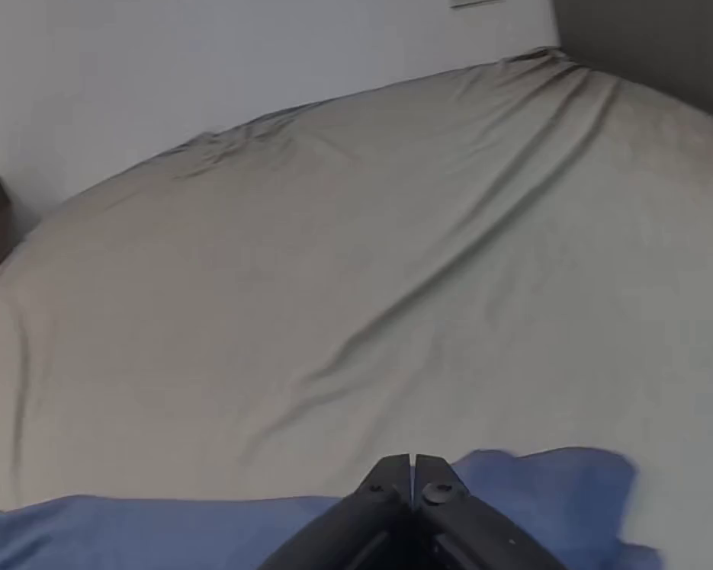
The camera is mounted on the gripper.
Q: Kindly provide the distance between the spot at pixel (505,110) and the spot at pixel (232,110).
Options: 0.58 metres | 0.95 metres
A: 0.95 metres
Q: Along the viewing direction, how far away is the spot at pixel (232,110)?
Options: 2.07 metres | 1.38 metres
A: 1.38 metres
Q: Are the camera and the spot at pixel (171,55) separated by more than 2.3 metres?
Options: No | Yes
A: No
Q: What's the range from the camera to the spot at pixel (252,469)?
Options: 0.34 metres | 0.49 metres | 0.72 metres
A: 0.34 metres
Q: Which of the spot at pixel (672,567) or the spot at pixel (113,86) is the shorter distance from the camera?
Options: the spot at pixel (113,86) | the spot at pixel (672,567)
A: the spot at pixel (672,567)
